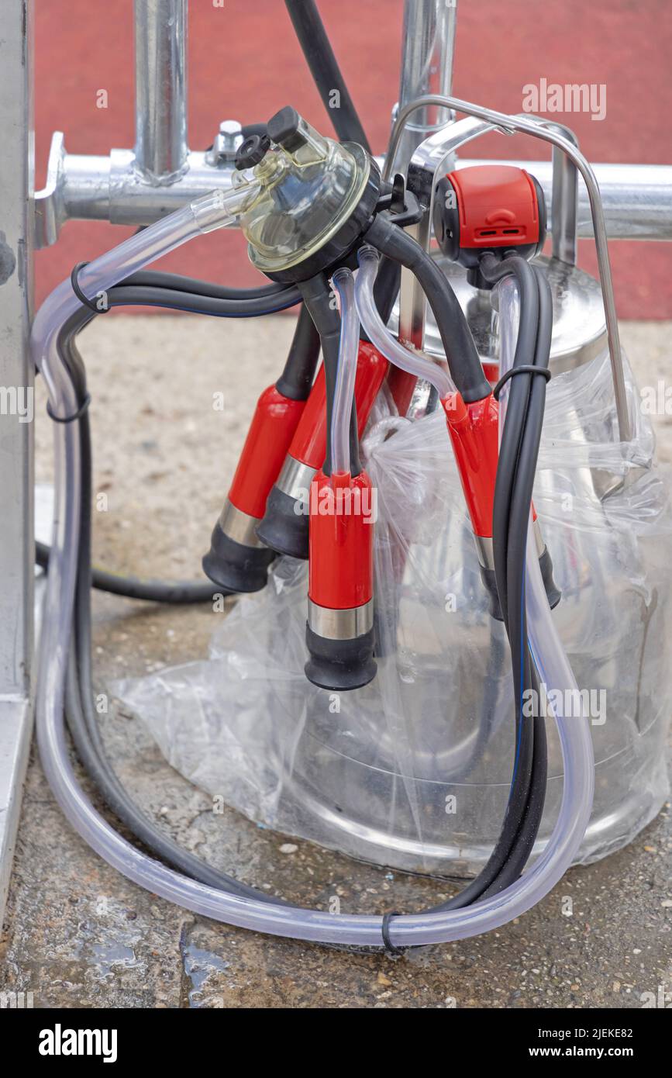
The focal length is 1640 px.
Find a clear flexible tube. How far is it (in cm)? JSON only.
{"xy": [171, 879], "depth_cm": 161.0}
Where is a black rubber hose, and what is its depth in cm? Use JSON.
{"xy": [511, 588], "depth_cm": 136.7}
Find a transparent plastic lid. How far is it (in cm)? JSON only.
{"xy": [301, 195], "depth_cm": 137.3}
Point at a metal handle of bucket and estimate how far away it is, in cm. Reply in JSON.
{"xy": [564, 191], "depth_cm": 155.5}
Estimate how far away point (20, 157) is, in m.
1.52
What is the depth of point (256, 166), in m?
1.40
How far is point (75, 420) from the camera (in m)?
1.75
